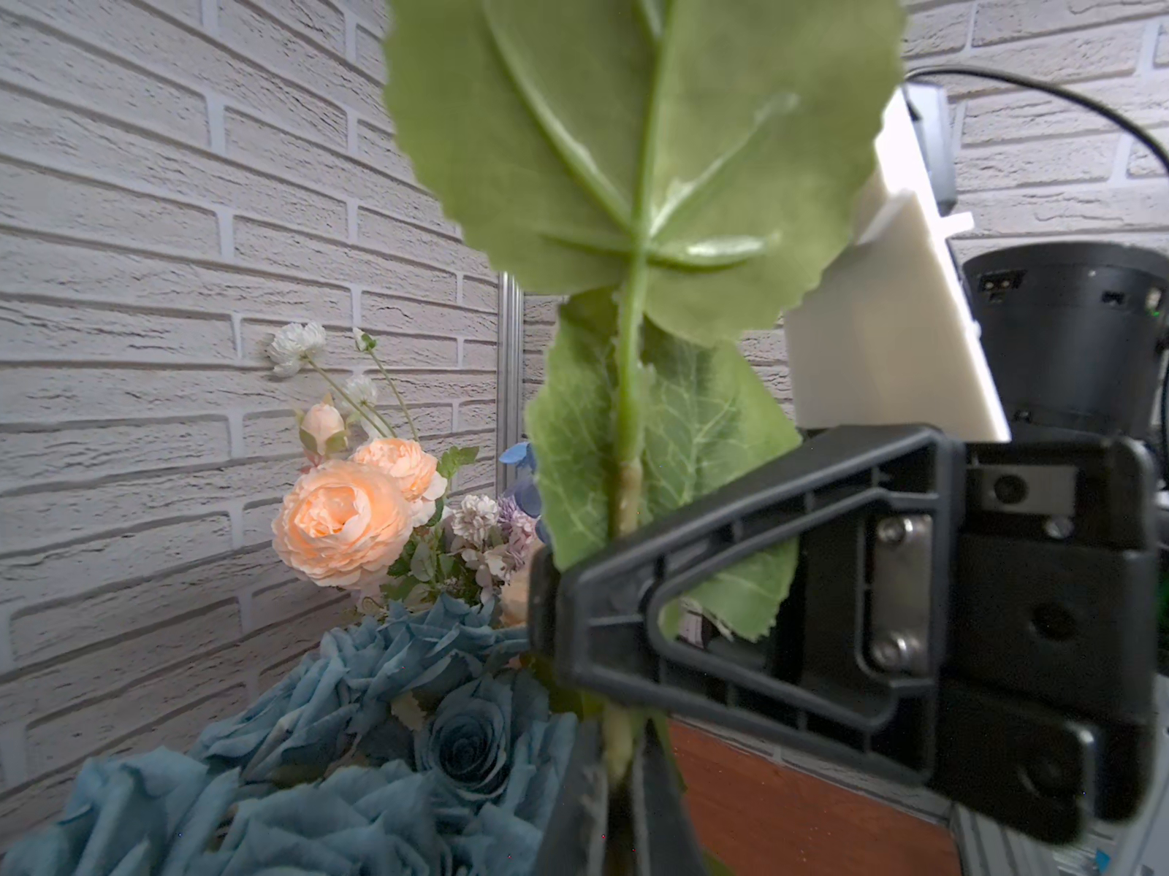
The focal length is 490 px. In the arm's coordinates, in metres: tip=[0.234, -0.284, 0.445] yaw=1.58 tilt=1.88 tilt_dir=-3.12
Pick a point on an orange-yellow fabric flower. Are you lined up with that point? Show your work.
Orange-yellow fabric flower: pixel (341, 527)
Spot straight below the gripper: (614, 741)
Error right in the picture ~ -0.169 m
Error up in the picture ~ 0.216 m
Picture right, in the arm's axes = (cos(yaw), sin(yaw)) = (cos(1.58), sin(1.58)) = (-0.009, 1.000)
Picture up, in the arm's axes = (-sin(yaw), cos(yaw)) = (-1.000, -0.009)
Move = error right * picture right + error up * picture up = -0.169 * (-0.009, 1.000) + 0.216 * (-1.000, -0.009) = (-0.214, -0.171) m
Target = tip + move = (0.234, -0.284) + (-0.214, -0.171) = (0.020, -0.455) m
Distance to move = sqrt((-0.214)**2 + (-0.171)**2) = 0.274 m
Lined up (within 0.02 m)? 0.274 >= 0.02, so no
